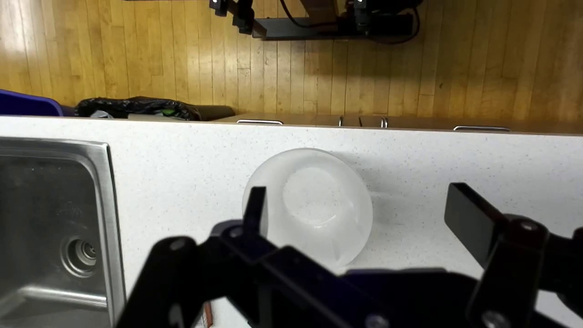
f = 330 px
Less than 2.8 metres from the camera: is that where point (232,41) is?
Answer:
yes
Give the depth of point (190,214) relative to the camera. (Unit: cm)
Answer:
63.2
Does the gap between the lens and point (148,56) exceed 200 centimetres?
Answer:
no
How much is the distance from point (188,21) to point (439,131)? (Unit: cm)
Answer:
127.4
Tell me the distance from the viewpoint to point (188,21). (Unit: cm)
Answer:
144.3
